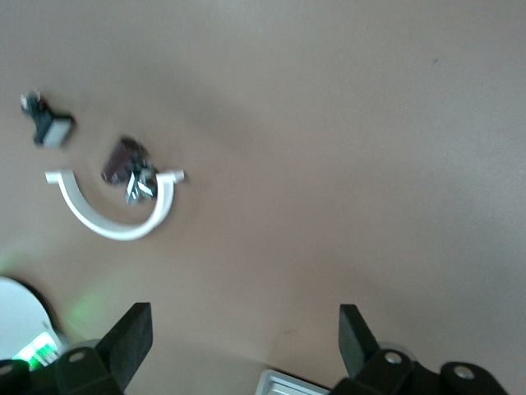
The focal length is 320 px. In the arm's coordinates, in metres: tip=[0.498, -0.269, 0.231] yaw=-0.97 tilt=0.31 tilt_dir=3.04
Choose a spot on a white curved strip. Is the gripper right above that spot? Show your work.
White curved strip: at (116, 230)
Spot straight below the gripper: (296, 191)
Gap right in the image ≈ -0.248 m
Gap up in the image ≈ -0.064 m
Image right, in the arm's axes = (cos(yaw), sin(yaw)) = (cos(-0.97), sin(-0.97)) = (0.565, -0.825)
Image up, in the arm's axes = (-sin(yaw), cos(yaw)) = (0.825, 0.565)
Move = gap right × image right + gap up × image up = -0.248 × (0.565, -0.825) + (-0.064) × (0.825, 0.565) = (-0.193, 0.168) m
Goal = tip + move = (0.498, -0.269) + (-0.193, 0.168) = (0.305, -0.101) m
Distance to move = √((-0.193)² + 0.168²) = 0.256 m
Lined up (within 0.02 m)? 0.256 ≥ 0.02, so no
